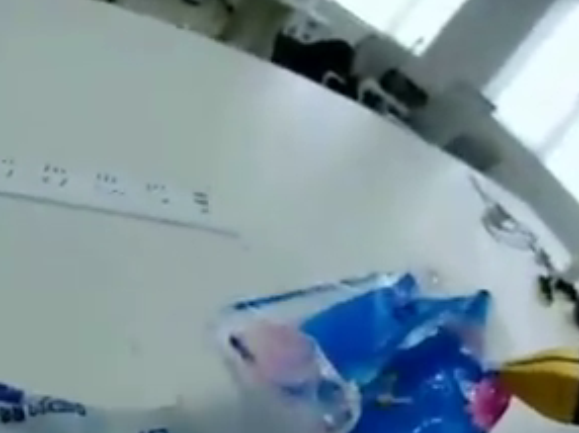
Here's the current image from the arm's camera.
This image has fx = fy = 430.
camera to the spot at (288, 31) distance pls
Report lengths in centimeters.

Close to 262 centimeters.

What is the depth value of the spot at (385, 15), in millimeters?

The spot at (385, 15) sits about 3247 millimeters away.

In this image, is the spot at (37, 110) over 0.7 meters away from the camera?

no

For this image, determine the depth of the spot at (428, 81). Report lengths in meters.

2.77 meters, roughly.

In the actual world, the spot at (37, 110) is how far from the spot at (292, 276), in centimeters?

About 27 centimeters, straight-line.

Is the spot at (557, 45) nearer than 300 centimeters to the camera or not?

yes

